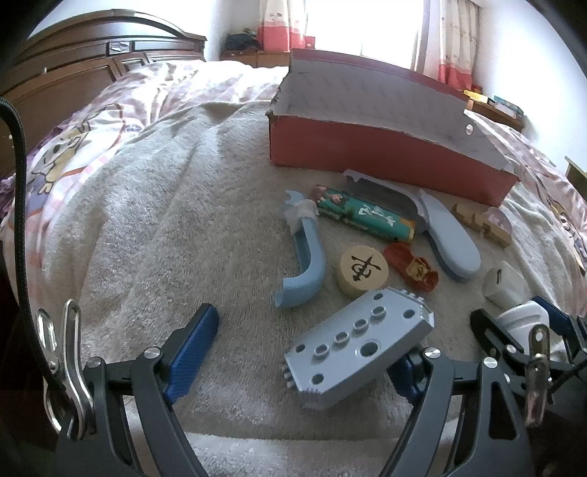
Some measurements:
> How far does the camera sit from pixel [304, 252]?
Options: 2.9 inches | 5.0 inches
5.0 inches
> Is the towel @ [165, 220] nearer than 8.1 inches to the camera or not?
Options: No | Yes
Yes
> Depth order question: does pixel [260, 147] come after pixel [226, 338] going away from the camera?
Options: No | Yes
Yes
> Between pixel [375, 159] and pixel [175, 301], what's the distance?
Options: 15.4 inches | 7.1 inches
7.1 inches
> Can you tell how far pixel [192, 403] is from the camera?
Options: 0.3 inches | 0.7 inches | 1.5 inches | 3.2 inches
3.2 inches
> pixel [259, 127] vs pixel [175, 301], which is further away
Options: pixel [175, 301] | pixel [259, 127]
pixel [259, 127]
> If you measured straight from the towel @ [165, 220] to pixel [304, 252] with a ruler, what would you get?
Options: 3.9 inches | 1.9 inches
3.9 inches
